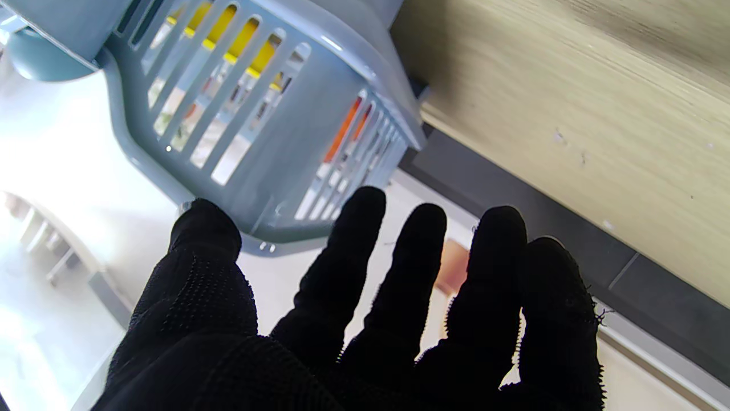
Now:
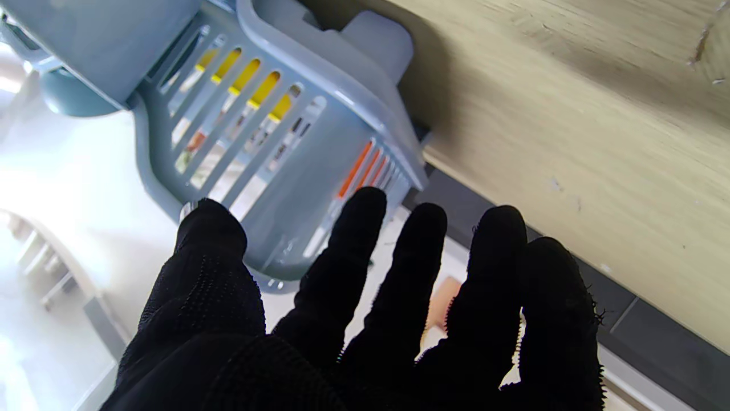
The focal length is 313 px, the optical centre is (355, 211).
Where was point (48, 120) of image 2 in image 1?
[31, 94]
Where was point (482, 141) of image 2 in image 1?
[482, 94]
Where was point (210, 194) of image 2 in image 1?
[192, 157]
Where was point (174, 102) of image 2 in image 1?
[147, 59]
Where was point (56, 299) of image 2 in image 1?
[60, 275]
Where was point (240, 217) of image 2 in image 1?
[226, 180]
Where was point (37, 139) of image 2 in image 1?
[22, 115]
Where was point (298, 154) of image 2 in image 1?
[281, 113]
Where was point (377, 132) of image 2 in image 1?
[369, 82]
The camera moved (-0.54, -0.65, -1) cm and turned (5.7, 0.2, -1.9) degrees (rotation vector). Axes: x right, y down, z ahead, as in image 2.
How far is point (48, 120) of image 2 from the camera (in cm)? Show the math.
In image 1: (31, 94)
Lens distortion: too large to triangulate
Depth ≈ 86.3 cm
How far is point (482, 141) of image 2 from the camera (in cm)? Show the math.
In image 1: (482, 94)
Lens distortion: small
With the camera's turn undone = (482, 94) rotated by (-5.7, -0.2, 1.9) degrees = (480, 133)
Disparity in y = 133 - 141 = -8 px, too small to triangulate
Depth ≈ 30.9 cm
